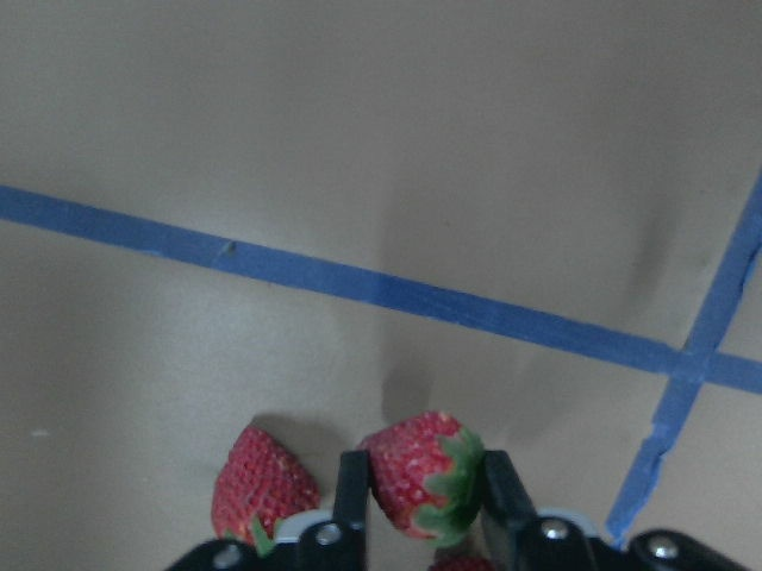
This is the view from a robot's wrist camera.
Question: Tell me how wide the strawberry near (424, 457) is.
Answer: 28 mm.

Question: what depth is the strawberry near (424, 457) at
Answer: 137 mm.

